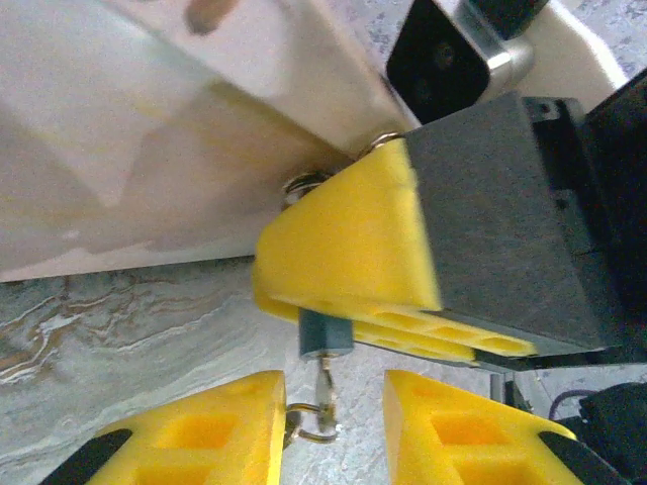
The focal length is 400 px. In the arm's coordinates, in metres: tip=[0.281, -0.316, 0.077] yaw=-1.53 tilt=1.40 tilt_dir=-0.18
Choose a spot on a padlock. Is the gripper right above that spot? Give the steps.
Padlock: pixel (326, 333)
Going straight down, the gripper lands at: (334, 392)
Gap right in the picture ≈ -0.015 m
Gap up in the picture ≈ 0.004 m
Picture right, in the arm's axes = (cos(yaw), sin(yaw)) = (cos(-1.53), sin(-1.53)) = (0.041, -0.999)
Picture up, in the arm's axes = (-sin(yaw), cos(yaw)) = (0.999, 0.041)
Move = gap right × picture right + gap up × picture up = -0.015 × (0.041, -0.999) + 0.004 × (0.999, 0.041) = (0.003, 0.015) m
Target = tip + move = (0.281, -0.316) + (0.003, 0.015) = (0.284, -0.301) m
Distance to move = √(0.003² + 0.015²) = 0.015 m
Lined up (within 0.02 m)? 0.015 < 0.02, so yes
